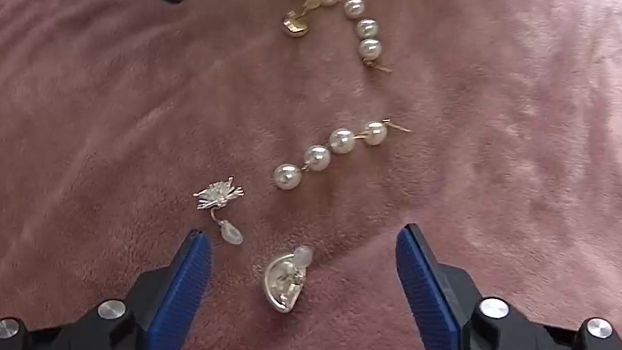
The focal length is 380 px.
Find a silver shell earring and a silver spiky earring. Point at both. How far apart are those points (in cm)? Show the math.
Silver shell earring: pixel (283, 285), depth: about 14.9 cm
Silver spiky earring: pixel (219, 197), depth: about 16.3 cm
Offset across the image: about 4.5 cm
Depth offset = 16.3 - 14.9 = 1.4 cm
Total distance = sqrt(offset across the image^2 + depth offset^2) = sqrt(4.5^2 + 1.4^2) = 4.7 cm
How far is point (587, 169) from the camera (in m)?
0.167
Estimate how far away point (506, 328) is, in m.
0.062
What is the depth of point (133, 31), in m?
0.200
